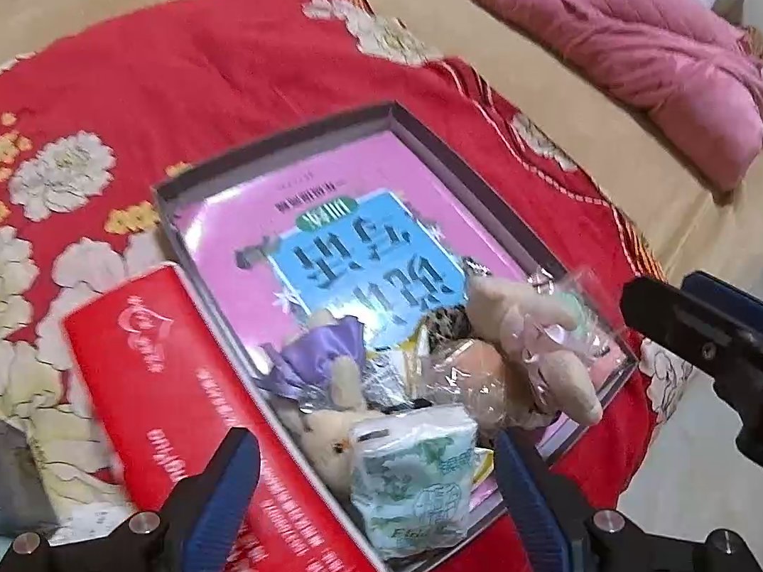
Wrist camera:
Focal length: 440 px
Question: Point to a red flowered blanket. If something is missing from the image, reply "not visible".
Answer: (x=186, y=65)

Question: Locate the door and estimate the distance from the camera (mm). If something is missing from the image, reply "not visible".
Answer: not visible

